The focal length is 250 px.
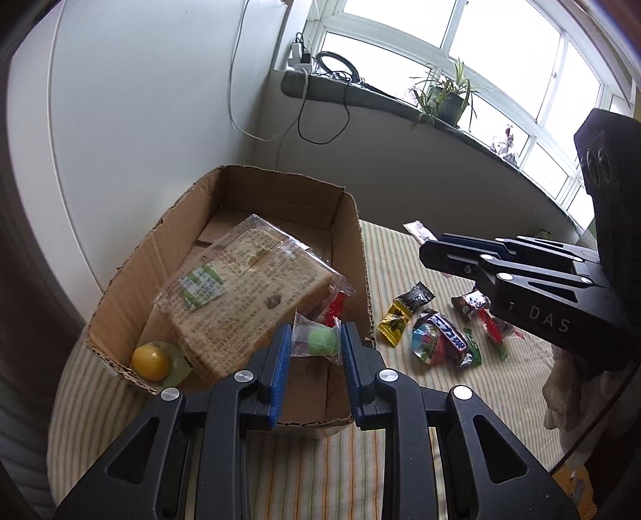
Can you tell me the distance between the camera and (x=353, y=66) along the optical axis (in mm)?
862

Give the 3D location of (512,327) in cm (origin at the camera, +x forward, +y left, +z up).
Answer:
(23.4, -25.0, -7.8)

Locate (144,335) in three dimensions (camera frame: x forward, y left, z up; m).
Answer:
(0.154, 0.134, -0.054)

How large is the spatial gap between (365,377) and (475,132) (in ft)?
5.58

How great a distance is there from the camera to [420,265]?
326 mm

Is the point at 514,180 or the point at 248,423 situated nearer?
the point at 248,423

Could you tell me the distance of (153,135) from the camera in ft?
0.65

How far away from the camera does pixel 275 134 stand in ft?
2.03

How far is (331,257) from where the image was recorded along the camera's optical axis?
278 millimetres

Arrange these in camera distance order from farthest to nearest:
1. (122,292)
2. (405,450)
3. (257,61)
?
(257,61), (122,292), (405,450)

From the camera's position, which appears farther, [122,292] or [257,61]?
[257,61]

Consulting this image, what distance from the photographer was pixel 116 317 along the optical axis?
0.12 m

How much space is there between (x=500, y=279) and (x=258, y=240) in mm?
149

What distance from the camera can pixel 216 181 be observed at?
265mm

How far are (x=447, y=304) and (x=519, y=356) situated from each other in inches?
5.90

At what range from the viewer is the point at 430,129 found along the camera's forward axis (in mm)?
571

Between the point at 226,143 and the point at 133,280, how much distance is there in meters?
0.39
